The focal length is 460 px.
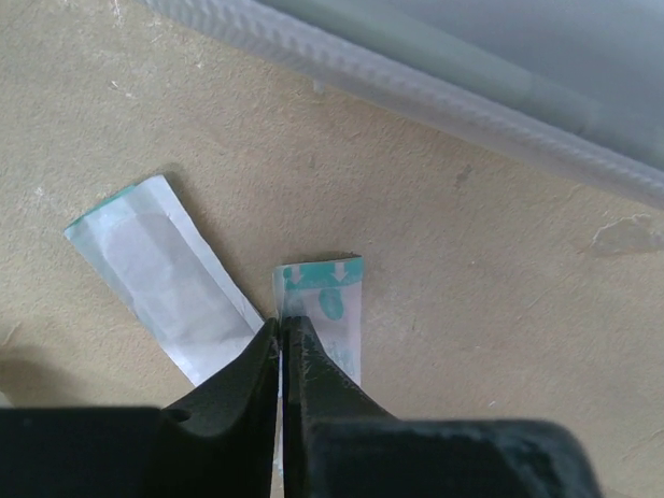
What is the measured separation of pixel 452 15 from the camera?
122mm

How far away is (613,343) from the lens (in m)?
0.17

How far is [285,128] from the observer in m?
0.13

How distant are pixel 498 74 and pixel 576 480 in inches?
4.61

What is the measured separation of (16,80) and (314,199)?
3.40 inches

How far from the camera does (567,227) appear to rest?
0.15 m

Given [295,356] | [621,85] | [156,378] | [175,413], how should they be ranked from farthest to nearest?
[156,378], [621,85], [295,356], [175,413]

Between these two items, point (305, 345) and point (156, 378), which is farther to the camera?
point (156, 378)

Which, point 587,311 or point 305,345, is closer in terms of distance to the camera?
point 305,345

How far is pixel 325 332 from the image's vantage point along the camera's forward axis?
154 millimetres

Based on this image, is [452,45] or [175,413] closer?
[175,413]

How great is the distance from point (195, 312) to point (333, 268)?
0.05 metres

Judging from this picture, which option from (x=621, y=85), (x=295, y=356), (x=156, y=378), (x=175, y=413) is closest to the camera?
(x=175, y=413)

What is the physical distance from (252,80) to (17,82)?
6.2cm

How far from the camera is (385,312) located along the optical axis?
15.7cm

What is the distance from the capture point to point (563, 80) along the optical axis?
0.13 m

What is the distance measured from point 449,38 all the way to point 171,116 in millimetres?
78

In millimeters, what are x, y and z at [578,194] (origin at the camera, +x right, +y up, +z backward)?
(78, 17, -149)

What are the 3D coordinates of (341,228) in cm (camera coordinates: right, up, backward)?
(0.3, 0.6, -14.4)

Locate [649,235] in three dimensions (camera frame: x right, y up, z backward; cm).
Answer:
(10.6, 0.5, -15.7)

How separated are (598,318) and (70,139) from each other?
182 millimetres

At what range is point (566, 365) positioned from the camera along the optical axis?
0.17 meters

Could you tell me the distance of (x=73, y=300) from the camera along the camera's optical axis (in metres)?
0.14
